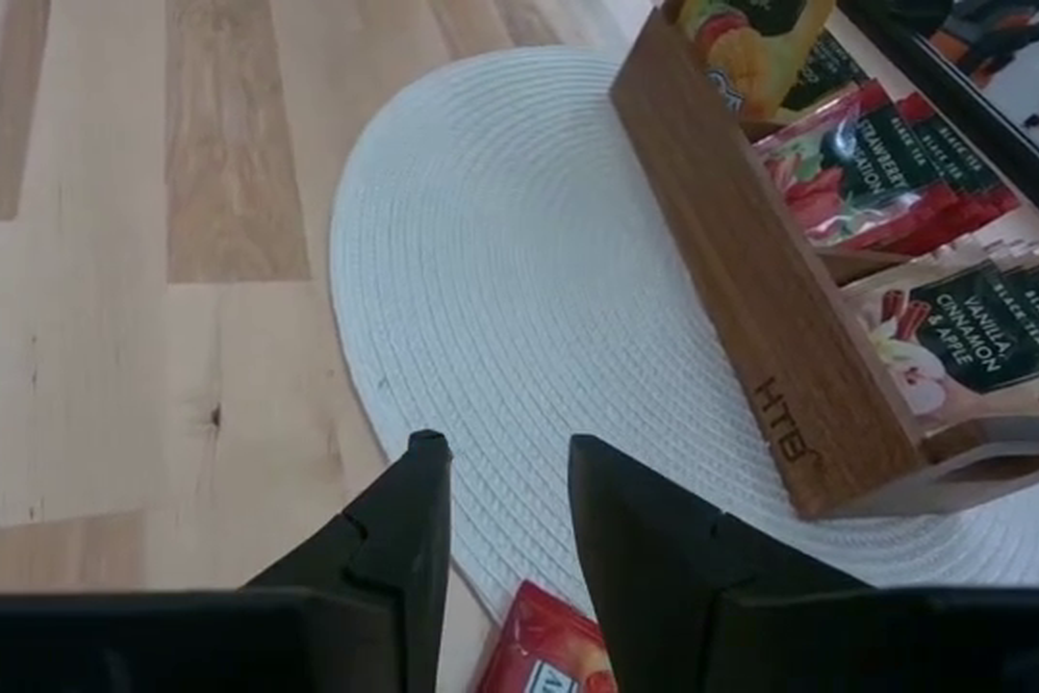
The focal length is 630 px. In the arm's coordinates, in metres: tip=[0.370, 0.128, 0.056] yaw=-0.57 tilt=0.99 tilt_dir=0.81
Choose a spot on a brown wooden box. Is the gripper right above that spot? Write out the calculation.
Brown wooden box: pixel (861, 462)
Where the gripper would land: (417, 562)
Gap right in the image ≈ 0.135 m
Gap up in the image ≈ 0.036 m
Image right, in the arm's axes = (cos(yaw), sin(yaw)) = (cos(-0.57), sin(-0.57)) = (0.842, -0.540)
Image up, in the arm's axes = (-sin(yaw), cos(yaw)) = (0.540, 0.842)
Move = gap right × image right + gap up × image up = 0.135 × (0.842, -0.540) + 0.036 × (0.540, 0.842) = (0.133, -0.043) m
New position = tip + move = (0.370, 0.128) + (0.133, -0.043) = (0.503, 0.085) m
Length of the move = √(0.133² + (-0.043)²) = 0.140 m
Lined up (within 0.02 m)? 0.140 ≥ 0.02, so no
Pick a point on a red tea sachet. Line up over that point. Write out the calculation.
Red tea sachet: pixel (861, 183)
Where the gripper would land: (417, 562)
Gap right in the image ≈ 0.160 m
Gap up in the image ≈ 0.145 m
Image right, in the arm's axes = (cos(yaw), sin(yaw)) = (cos(-0.57), sin(-0.57)) = (0.842, -0.540)
Image up, in the arm's axes = (-sin(yaw), cos(yaw)) = (0.540, 0.842)
Move = gap right × image right + gap up × image up = 0.160 × (0.842, -0.540) + 0.145 × (0.540, 0.842) = (0.213, 0.036) m
New position = tip + move = (0.370, 0.128) + (0.213, 0.036) = (0.583, 0.164) m
Length of the move = √(0.213² + 0.036²) = 0.216 m
Lined up before moving (within 0.02 m)? 0.216 ≥ 0.02, so no
